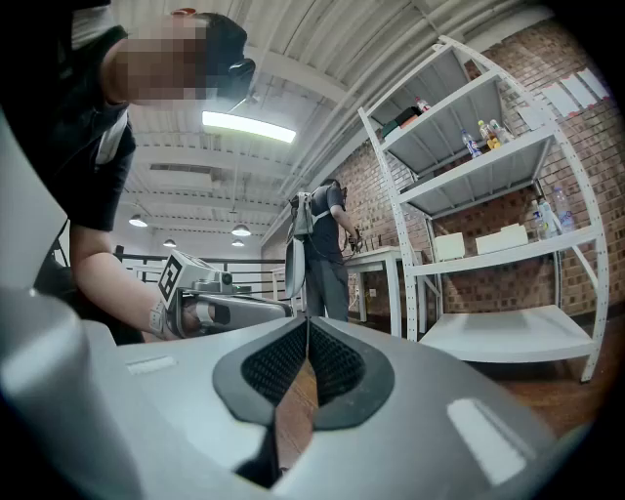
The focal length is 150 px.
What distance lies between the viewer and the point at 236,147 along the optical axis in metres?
2.054

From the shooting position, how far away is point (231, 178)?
2817 mm

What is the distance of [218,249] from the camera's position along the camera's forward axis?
4769mm

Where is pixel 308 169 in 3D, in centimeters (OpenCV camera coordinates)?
(-9.5, -147.9, 256.4)

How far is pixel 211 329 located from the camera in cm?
13.2

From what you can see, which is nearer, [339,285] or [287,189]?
[339,285]

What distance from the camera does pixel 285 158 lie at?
256.8 cm

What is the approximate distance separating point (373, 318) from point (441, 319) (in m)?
0.816

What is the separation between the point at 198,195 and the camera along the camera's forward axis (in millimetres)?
3215

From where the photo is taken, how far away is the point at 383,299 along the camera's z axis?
1.453 m

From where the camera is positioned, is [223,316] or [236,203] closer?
[223,316]

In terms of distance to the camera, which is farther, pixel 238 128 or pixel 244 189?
pixel 244 189

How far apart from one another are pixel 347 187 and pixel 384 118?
1.110 m

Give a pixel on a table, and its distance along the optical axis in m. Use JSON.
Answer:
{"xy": [376, 256], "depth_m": 0.959}

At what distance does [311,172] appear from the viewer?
2.786m

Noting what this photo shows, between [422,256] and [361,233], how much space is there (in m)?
0.786

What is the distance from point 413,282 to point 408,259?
4.98 inches

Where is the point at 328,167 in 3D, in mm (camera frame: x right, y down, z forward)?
(276, -1457, 2450)
